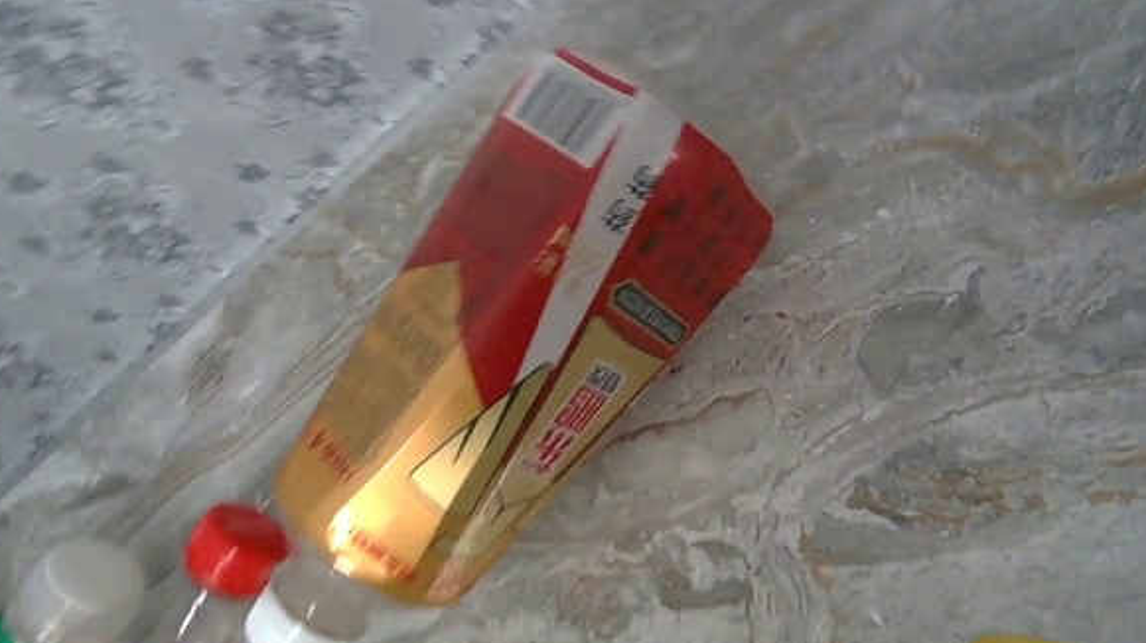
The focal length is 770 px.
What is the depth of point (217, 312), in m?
0.353
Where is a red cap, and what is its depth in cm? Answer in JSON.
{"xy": [235, 551], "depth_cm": 23.7}
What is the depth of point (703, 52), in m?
0.246
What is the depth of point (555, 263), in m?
0.172
